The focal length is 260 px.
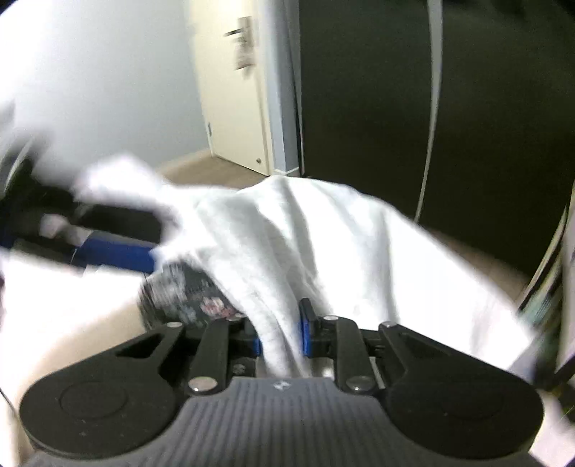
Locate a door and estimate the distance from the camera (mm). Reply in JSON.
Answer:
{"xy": [233, 89], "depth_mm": 1614}

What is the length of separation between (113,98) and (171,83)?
1.663 feet

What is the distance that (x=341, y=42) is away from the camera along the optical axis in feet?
3.139

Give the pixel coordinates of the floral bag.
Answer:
(186, 291)

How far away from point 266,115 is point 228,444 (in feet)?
5.469

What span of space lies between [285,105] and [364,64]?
23.20 inches

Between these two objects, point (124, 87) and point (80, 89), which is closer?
point (80, 89)

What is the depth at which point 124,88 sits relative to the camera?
5.091ft

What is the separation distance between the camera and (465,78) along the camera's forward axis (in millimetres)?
655

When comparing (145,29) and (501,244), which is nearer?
(501,244)

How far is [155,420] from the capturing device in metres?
0.041

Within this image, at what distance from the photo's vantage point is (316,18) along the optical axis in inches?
37.71

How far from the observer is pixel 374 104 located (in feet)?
3.356

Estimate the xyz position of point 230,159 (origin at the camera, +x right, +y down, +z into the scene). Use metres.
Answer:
(-0.424, -0.634, 2.060)

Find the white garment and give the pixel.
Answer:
(323, 244)

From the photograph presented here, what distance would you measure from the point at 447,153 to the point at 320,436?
111.3 centimetres

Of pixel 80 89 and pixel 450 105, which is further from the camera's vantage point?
pixel 80 89

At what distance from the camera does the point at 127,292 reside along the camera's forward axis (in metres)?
0.390

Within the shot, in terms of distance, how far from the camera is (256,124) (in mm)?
1622

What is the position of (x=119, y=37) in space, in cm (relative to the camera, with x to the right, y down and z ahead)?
(-124.3, -152.0, 129.8)
